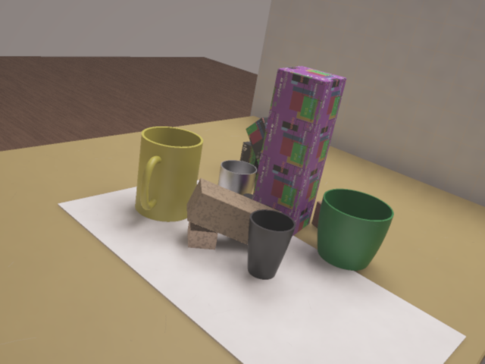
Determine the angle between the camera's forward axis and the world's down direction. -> 67 degrees
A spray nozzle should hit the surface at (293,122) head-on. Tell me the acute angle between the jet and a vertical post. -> 90 degrees
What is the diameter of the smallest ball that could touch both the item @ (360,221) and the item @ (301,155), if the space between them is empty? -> 1.1 inches
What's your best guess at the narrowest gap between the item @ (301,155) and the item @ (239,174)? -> 1.5 inches
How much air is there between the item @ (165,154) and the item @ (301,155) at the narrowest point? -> 3.2 inches
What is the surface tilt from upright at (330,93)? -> 0 degrees
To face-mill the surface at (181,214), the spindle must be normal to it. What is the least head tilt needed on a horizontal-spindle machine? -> 0 degrees
